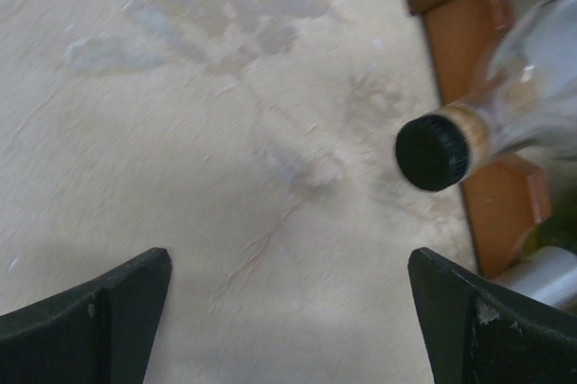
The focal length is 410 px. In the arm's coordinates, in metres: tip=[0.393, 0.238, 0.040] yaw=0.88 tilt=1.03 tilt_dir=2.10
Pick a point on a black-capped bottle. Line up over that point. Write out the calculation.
Black-capped bottle: at (489, 123)
Spot straight below the gripper: (255, 252)
Gap right in the picture ≈ 0.070 m
Gap up in the picture ≈ 0.050 m
Picture right, in the arm's axes = (cos(yaw), sin(yaw)) = (cos(0.88), sin(0.88)) = (0.637, 0.771)
Picture up, in the arm's axes = (-sin(yaw), cos(yaw)) = (-0.771, 0.637)
Move = gap right * picture right + gap up * picture up = 0.070 * (0.637, 0.771) + 0.050 * (-0.771, 0.637) = (0.006, 0.086) m
New position = tip + move = (0.393, 0.238) + (0.006, 0.086) = (0.399, 0.324) m
Distance to move = sqrt(0.006^2 + 0.086^2) = 0.086 m
Lined up before moving (within 0.02 m)? 0.086 >= 0.02, so no
